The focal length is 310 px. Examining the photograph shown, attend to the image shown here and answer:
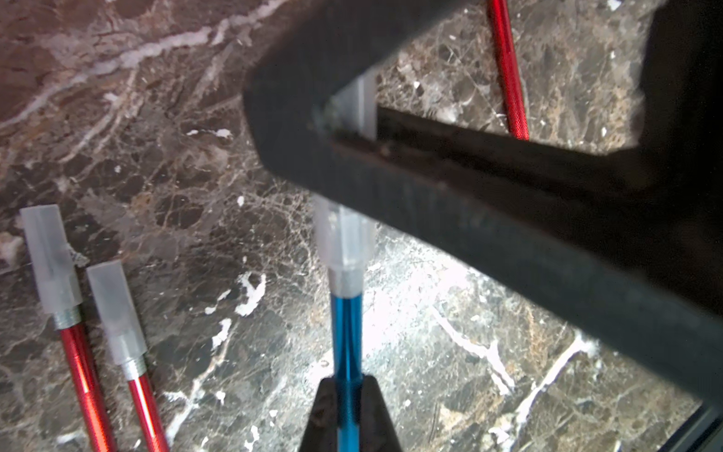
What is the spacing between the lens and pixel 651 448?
8.32 inches

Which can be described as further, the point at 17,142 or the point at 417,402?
the point at 417,402

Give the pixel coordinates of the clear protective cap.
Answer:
(343, 242)

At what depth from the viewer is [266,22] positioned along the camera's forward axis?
0.133 m

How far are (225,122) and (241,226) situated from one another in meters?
0.044

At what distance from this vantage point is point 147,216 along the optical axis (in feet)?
0.438

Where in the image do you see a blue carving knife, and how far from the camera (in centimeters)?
(345, 327), 7.9 centimeters

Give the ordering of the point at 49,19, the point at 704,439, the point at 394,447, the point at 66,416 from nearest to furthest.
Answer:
the point at 394,447 < the point at 49,19 < the point at 66,416 < the point at 704,439

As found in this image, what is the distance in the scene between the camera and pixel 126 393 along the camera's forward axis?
0.142 meters

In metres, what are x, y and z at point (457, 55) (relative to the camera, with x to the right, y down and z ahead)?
(0.047, -0.078, 0.152)

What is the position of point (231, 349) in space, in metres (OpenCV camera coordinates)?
(-0.063, 0.055, 0.148)

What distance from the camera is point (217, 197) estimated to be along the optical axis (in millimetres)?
138

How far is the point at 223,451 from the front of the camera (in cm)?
15.4

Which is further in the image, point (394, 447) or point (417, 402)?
point (417, 402)

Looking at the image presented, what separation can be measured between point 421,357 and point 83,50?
203 millimetres

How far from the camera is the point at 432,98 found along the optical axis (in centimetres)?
15.3

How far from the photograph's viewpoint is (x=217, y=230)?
140 mm

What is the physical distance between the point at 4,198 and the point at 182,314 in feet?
0.273

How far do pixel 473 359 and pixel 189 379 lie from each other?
0.146 meters
